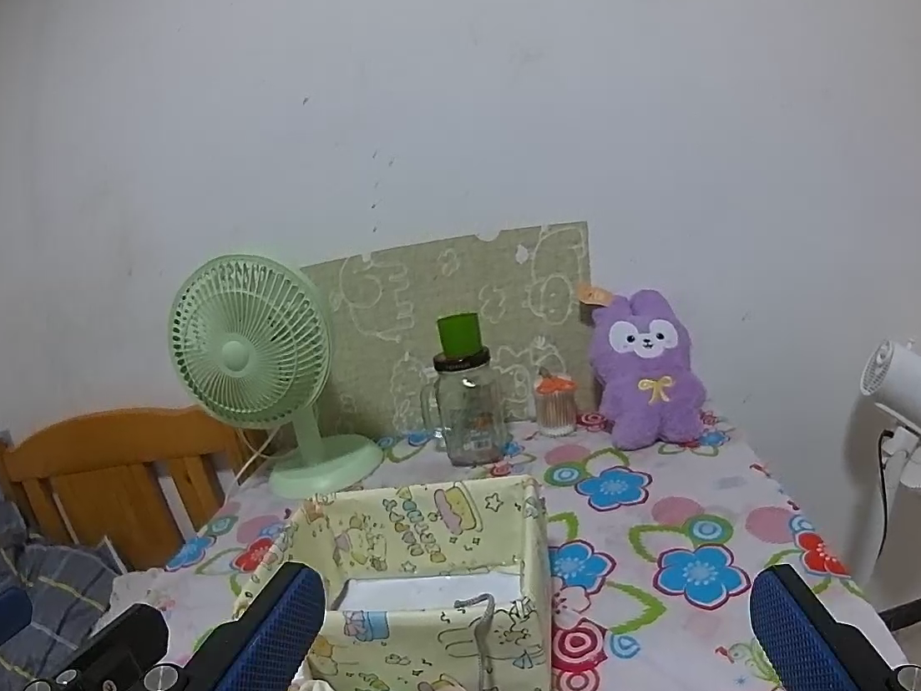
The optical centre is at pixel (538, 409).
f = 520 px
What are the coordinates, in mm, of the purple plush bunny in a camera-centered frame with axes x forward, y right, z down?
[623, 145, -30]
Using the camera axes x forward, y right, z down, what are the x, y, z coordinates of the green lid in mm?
[608, -94, -105]
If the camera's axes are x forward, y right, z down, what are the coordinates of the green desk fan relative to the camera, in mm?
[503, -318, -89]
